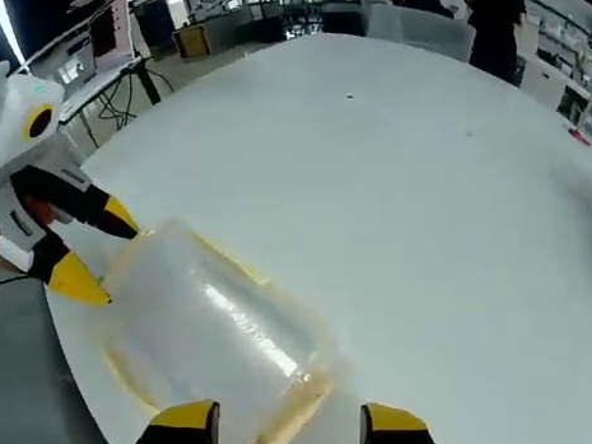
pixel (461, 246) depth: 23 cm
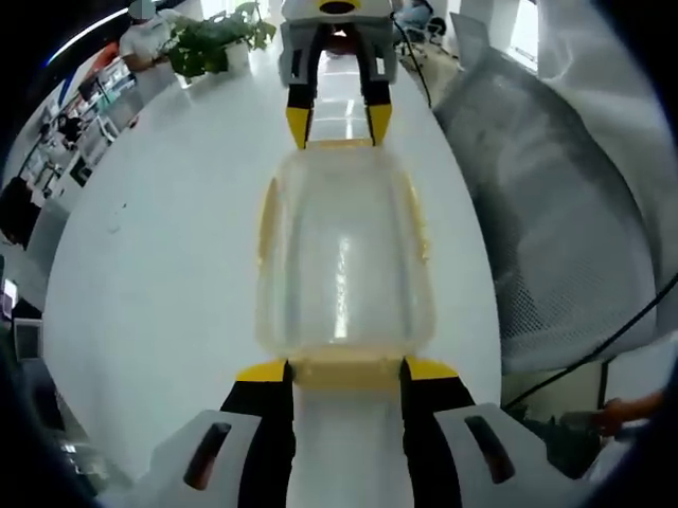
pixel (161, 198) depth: 27 cm
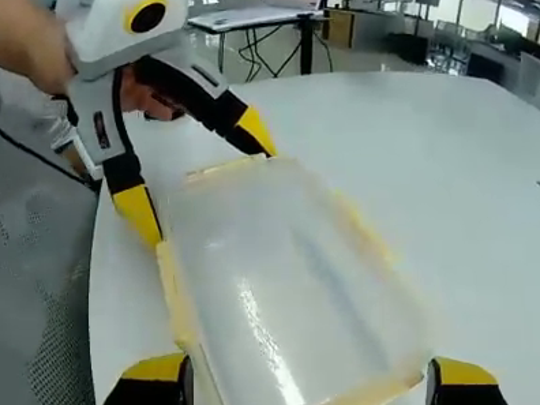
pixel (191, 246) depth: 19 cm
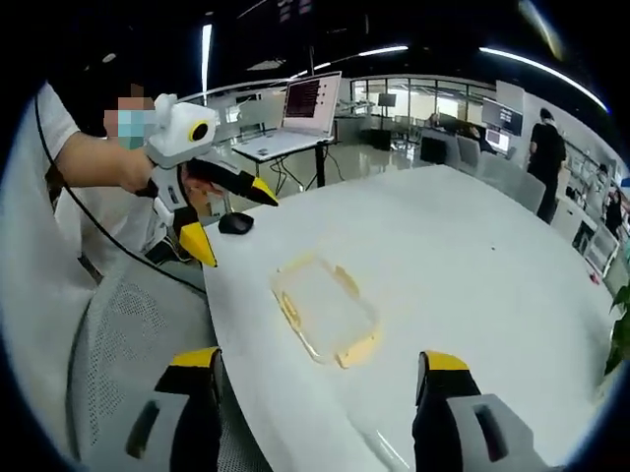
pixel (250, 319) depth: 29 cm
